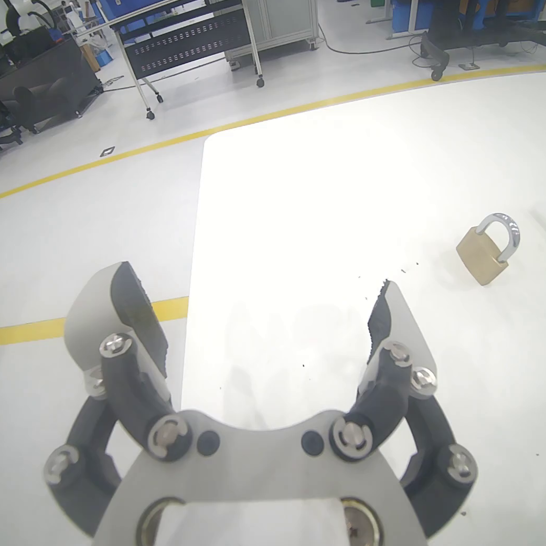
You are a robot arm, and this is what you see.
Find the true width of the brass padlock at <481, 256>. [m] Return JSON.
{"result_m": 0.054}
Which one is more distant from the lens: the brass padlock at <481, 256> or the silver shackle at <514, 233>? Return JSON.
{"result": "brass padlock"}
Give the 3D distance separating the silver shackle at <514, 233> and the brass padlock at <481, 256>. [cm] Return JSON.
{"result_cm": 3.6}
